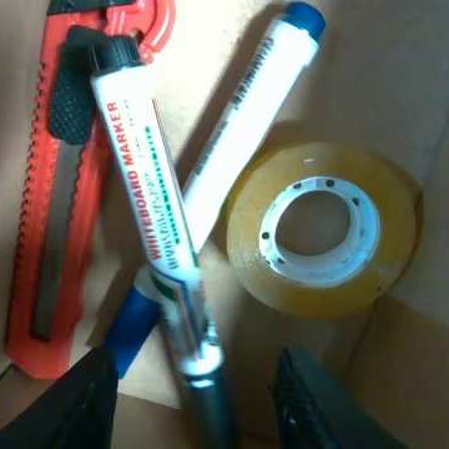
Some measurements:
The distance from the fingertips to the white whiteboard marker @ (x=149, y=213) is 40 millimeters.
